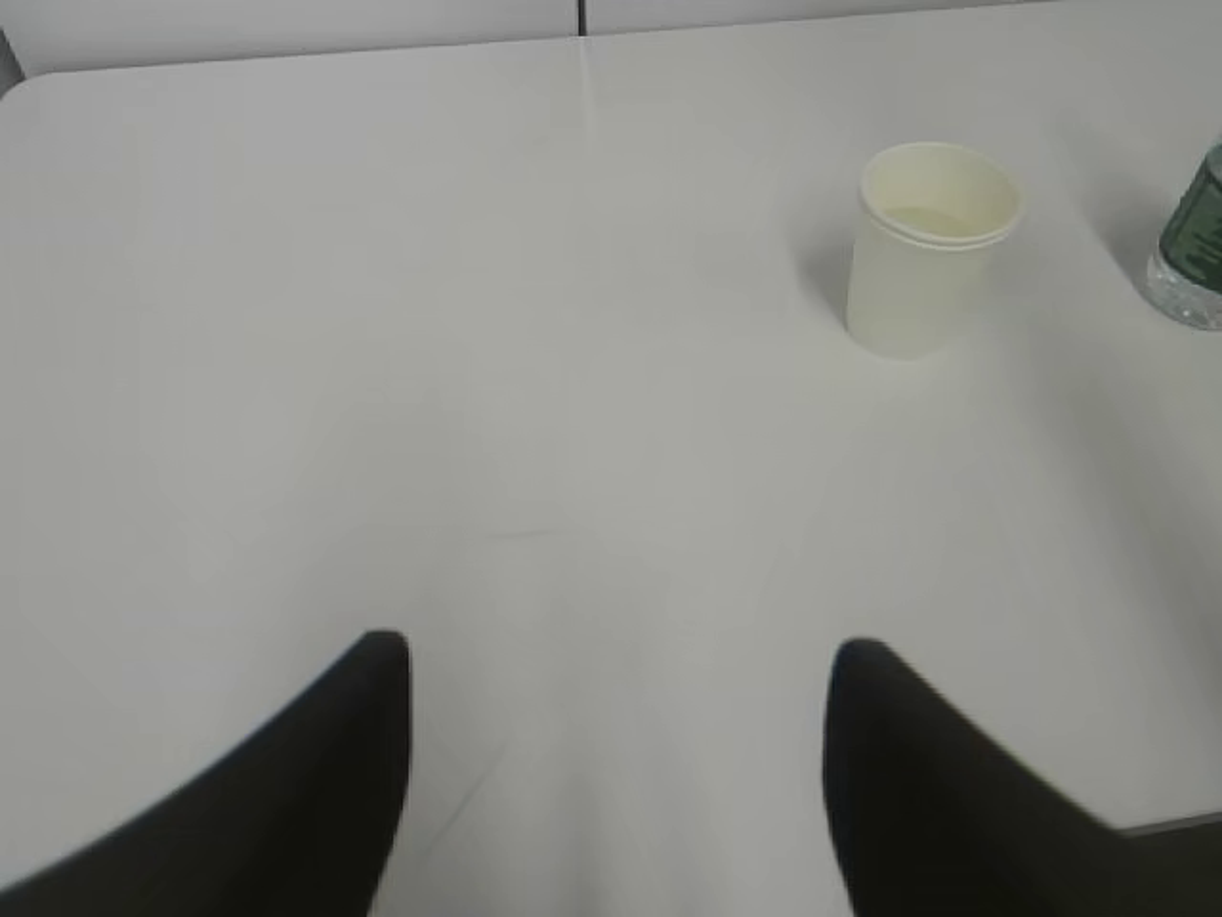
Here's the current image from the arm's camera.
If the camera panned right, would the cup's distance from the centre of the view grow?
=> no
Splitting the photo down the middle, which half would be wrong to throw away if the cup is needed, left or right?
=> right
